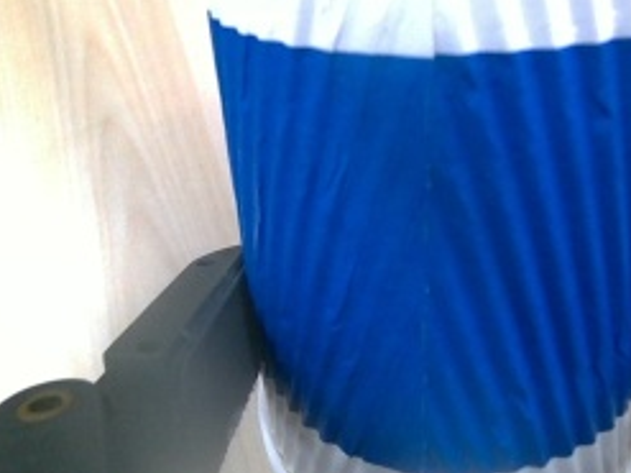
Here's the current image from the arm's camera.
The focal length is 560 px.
In terms of distance to the camera, between the surface at 231,190 and the surface at 335,351 the larger belongs to the surface at 231,190.
In this image, the depth of the cup at 445,233 is roughly 5.4 centimetres.
Relative to the camera, the surface at 389,39 sits at a depth of 4.9 centimetres.
The z-distance from the camera to the surface at 550,448 is 6.6 centimetres.
